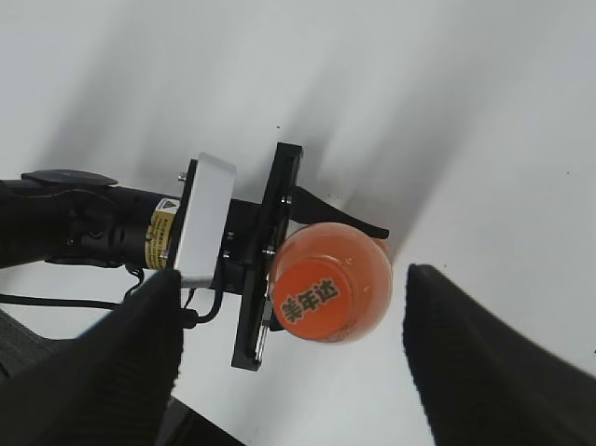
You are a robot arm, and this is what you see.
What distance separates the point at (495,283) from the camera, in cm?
37.3 cm.
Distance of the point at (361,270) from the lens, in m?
0.198 m.
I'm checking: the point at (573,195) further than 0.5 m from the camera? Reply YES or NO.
NO.
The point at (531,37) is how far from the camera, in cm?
36.9 cm.
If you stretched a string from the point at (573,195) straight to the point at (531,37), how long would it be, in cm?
13.2 cm.
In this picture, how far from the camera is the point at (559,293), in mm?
363 mm.
